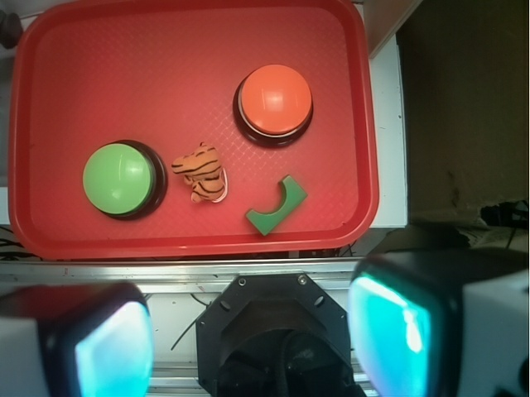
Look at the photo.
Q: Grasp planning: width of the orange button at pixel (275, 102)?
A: Close to 7 cm.
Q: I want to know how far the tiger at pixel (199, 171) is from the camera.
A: It's about 27 cm away.
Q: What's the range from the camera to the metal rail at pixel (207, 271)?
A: Its depth is about 29 cm.
